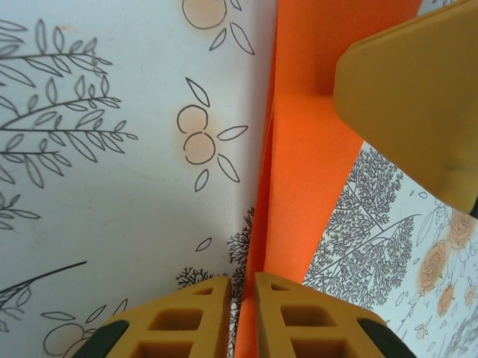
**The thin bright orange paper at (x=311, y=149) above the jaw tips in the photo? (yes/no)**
yes

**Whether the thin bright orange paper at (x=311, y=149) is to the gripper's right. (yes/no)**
yes

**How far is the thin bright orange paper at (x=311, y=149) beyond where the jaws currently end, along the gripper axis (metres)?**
approx. 0.021 metres

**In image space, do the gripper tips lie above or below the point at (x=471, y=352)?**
above

